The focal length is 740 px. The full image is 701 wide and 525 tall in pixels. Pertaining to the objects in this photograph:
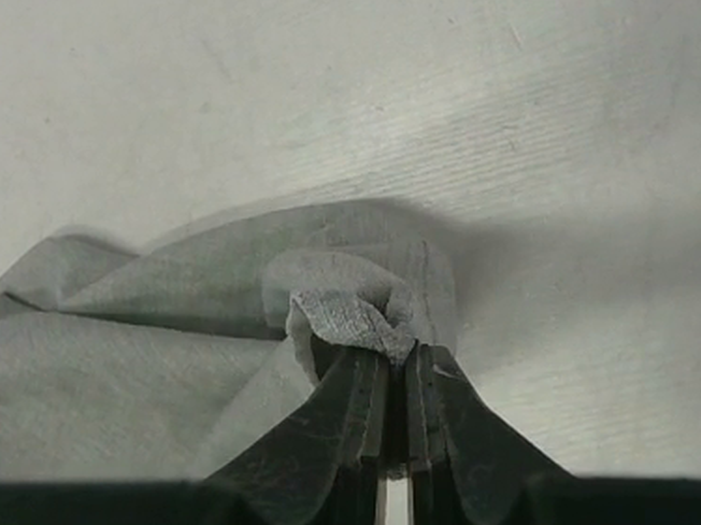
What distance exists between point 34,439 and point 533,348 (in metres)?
0.232

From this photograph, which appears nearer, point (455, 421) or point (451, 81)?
point (455, 421)

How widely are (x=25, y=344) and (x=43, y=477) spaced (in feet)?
0.204

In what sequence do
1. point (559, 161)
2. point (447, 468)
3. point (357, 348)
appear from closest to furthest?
point (447, 468)
point (357, 348)
point (559, 161)

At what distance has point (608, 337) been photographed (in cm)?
29.6

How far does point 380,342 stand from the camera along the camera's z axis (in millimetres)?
135

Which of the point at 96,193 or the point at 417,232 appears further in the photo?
the point at 96,193

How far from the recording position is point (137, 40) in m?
0.365

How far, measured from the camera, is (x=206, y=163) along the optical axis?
1.176 feet

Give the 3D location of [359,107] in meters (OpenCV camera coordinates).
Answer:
(0.005, -0.068, 0.324)

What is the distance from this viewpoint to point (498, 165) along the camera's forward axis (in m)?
0.304

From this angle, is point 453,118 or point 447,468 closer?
point 447,468

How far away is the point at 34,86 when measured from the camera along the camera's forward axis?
1.290 ft

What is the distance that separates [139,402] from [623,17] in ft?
0.847

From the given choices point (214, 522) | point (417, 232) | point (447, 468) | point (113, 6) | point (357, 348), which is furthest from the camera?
point (113, 6)

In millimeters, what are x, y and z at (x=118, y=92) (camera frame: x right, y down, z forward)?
(-115, -85, 373)

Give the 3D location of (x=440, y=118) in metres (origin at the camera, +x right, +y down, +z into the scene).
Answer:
(0.039, -0.061, 0.311)

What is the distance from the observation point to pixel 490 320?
1.033 ft

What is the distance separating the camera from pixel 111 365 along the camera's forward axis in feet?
1.087

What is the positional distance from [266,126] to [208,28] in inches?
2.15

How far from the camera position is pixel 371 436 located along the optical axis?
9.5 centimetres

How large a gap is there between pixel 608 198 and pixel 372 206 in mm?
99

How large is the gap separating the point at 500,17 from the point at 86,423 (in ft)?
0.831
